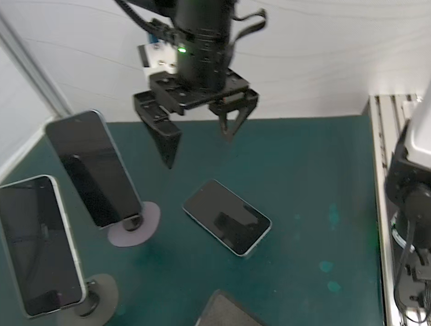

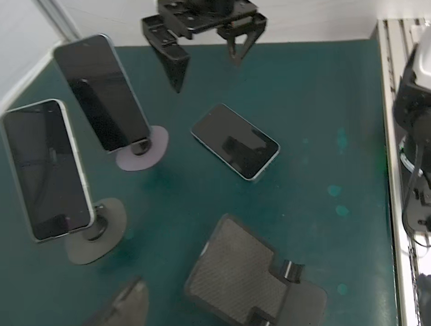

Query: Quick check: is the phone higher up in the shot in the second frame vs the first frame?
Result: yes
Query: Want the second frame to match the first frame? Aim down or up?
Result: up
